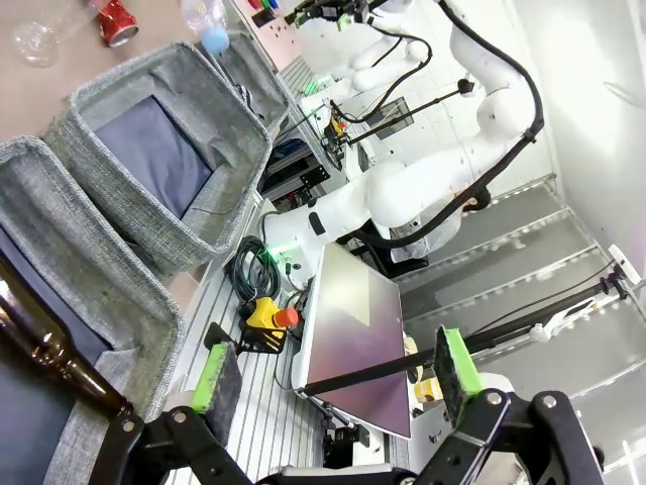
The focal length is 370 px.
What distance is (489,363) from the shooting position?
2.816 m

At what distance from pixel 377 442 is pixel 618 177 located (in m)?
2.715

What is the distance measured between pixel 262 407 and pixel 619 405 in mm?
2788

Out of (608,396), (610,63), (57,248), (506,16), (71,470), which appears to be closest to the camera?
(71,470)

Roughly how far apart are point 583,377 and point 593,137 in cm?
191.0

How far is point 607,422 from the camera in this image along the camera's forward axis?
74.08 inches

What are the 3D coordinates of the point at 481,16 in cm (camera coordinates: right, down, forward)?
(137.7, -200.4, 250.8)

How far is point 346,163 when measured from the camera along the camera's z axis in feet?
6.785

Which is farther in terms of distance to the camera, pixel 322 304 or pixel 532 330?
pixel 532 330

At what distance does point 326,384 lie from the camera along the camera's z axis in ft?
2.067

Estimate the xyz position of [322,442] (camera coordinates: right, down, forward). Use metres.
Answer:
(-0.001, 0.465, 0.794)

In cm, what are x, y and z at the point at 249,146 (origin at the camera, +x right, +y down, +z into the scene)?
(-11.5, -16.1, 55.3)

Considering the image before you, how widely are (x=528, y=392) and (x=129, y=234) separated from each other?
3038 mm

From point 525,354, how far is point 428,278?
1291 millimetres

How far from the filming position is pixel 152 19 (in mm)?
553

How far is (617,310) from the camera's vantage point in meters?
2.368

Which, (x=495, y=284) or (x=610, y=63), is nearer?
(x=610, y=63)

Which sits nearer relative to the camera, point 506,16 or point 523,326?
point 523,326

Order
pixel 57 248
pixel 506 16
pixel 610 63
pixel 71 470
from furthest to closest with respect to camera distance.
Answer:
pixel 506 16 → pixel 610 63 → pixel 57 248 → pixel 71 470

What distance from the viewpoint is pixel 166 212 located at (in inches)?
12.27

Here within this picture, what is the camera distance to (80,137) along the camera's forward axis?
0.257m

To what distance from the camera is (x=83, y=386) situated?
0.225 m

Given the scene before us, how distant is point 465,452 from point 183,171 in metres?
0.517
